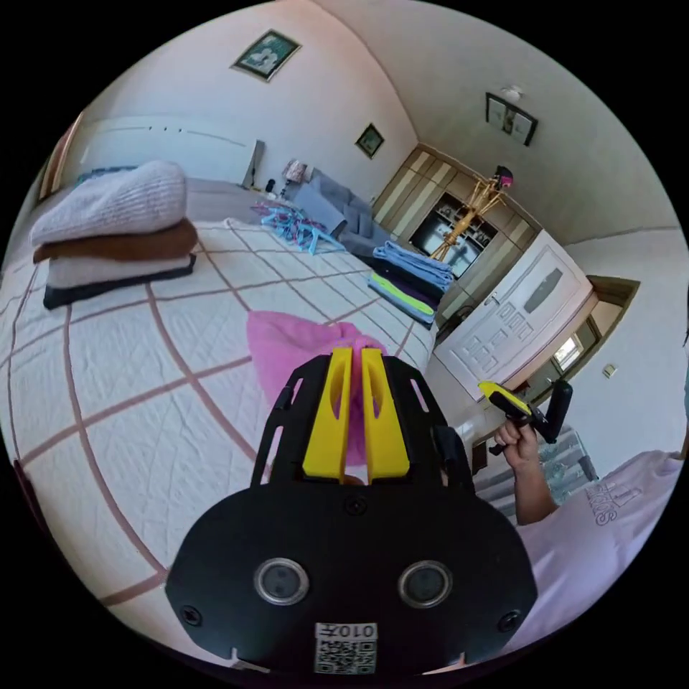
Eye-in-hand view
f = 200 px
[INFO] pixel <399, 271> distance from viewpoint: 1001 mm
[INFO] real distance pixel <349, 296> to pixel <504, 269>: 4377 mm
[INFO] lens-to-pixel <504, 269> distance: 3264 mm
[INFO] how much farther pixel <323, 293> is than pixel <227, 451>: 504 mm
[INFO] pixel <192, 328> to pixel <323, 293> straight line: 493 mm
[INFO] proximity winner pixel <392, 303> vs pixel <192, 328>: Pixel <192, 328>
[INFO] pixel <349, 296> depth from viewpoint: 851 mm
